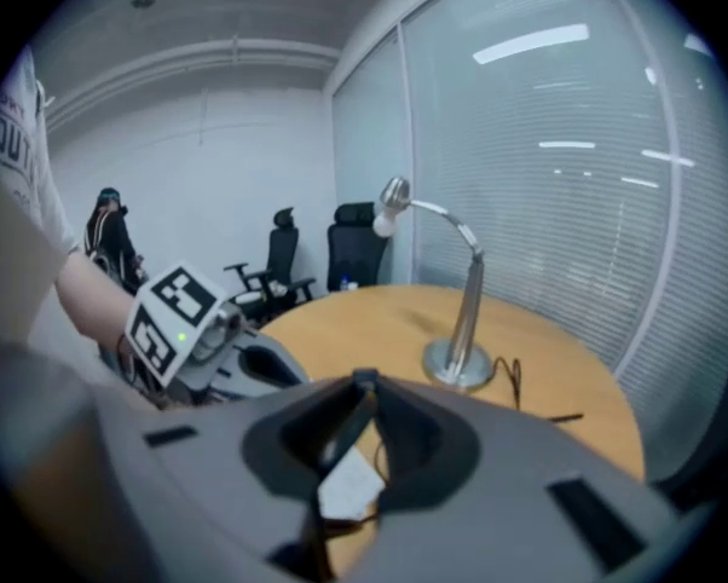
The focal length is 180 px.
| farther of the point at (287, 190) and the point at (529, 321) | the point at (287, 190) |
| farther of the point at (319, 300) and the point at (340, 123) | the point at (340, 123) |
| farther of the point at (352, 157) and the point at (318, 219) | the point at (318, 219) |
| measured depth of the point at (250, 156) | 4.6 feet |
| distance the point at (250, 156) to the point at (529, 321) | 7.9 feet |
